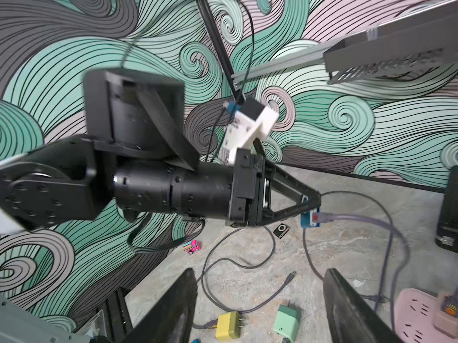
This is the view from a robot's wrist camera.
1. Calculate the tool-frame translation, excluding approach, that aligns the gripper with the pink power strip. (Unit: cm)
right 26.6; down 24.6
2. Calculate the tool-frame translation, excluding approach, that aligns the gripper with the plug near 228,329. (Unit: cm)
left 6.2; down 36.6
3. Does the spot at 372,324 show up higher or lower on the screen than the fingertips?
lower
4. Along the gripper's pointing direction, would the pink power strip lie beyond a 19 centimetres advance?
no
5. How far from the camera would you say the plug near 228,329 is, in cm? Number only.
39.8
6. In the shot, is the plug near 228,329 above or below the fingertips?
below
